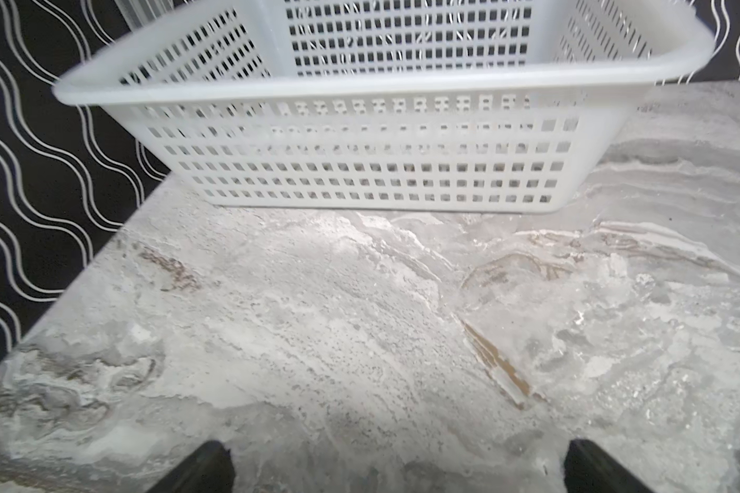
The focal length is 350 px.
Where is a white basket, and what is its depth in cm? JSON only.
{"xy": [367, 89], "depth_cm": 16.7}
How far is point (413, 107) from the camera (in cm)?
17.9
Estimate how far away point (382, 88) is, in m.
0.17
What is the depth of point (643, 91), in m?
0.15
